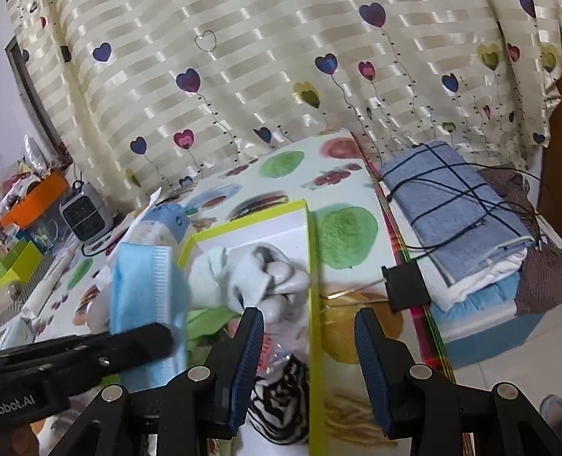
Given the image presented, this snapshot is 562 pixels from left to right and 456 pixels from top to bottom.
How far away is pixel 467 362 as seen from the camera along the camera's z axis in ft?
2.022

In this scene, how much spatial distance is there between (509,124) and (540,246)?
377 millimetres

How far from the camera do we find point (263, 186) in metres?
0.467

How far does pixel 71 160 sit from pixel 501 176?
4.085 ft

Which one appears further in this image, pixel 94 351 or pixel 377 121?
pixel 377 121

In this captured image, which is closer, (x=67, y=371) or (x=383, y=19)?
(x=67, y=371)

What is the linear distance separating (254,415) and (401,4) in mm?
748

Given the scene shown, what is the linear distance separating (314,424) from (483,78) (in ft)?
2.614

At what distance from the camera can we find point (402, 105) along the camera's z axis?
2.084ft

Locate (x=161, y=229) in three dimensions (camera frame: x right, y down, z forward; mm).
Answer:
(-151, 1, 355)

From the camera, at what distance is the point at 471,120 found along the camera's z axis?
60.8 cm

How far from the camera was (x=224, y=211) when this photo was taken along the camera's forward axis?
0.460 meters

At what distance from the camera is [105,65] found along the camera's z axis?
0.560 m

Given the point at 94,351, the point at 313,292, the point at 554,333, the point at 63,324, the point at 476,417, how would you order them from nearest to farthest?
the point at 476,417
the point at 94,351
the point at 313,292
the point at 63,324
the point at 554,333

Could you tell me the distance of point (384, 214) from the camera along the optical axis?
0.304m

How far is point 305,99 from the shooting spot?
2.135ft

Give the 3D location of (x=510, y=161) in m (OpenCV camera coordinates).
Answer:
(0.634, -0.198, 0.635)

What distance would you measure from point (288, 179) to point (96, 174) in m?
0.576

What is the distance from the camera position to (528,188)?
0.700 m

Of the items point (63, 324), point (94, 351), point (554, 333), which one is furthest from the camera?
point (554, 333)

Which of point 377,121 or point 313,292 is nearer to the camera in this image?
point 313,292

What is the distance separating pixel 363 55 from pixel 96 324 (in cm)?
69.2

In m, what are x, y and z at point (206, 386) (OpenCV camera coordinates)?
(-0.022, 0.043, 0.072)
